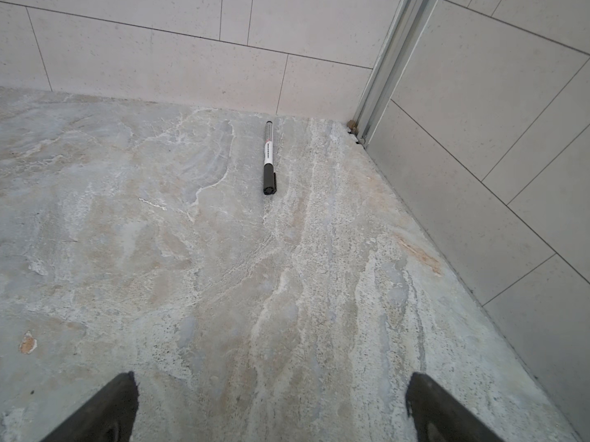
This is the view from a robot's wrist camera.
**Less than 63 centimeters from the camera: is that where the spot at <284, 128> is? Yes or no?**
yes

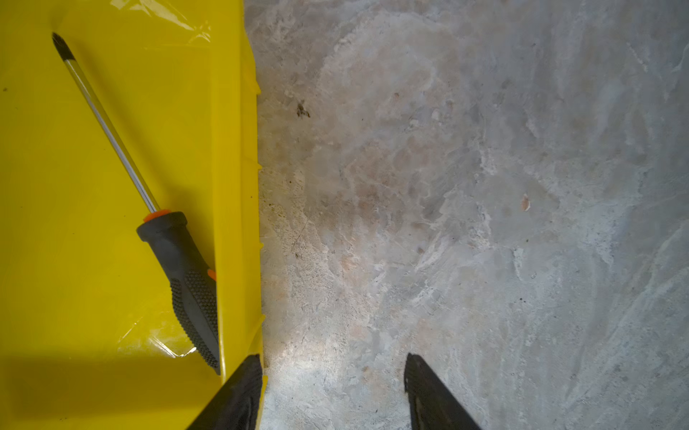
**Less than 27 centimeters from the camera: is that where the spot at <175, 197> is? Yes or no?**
yes

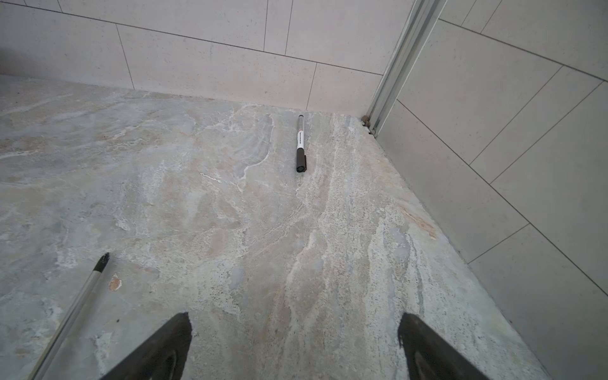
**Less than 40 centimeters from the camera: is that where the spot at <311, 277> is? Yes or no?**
yes

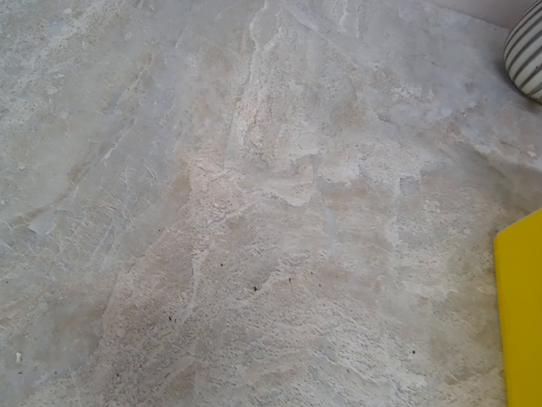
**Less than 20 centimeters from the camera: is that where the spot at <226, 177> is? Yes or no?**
no

